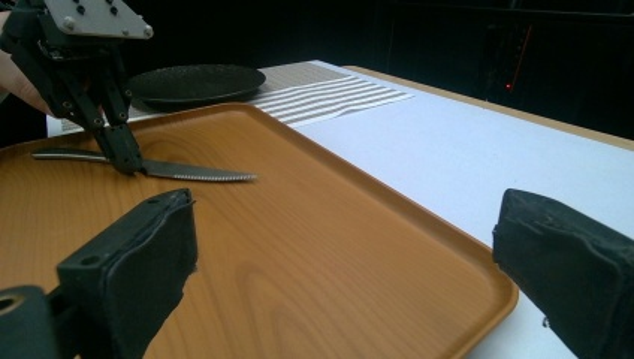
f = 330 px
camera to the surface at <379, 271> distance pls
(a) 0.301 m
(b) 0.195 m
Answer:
(b)
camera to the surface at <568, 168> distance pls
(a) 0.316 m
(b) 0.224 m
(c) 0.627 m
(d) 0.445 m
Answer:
(a)
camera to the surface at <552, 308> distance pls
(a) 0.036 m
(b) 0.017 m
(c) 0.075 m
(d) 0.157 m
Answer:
(c)
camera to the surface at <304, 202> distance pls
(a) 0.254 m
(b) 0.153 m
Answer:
(a)
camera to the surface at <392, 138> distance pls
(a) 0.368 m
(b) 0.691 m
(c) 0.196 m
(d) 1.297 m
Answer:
(a)
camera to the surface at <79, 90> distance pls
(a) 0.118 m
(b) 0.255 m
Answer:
(b)
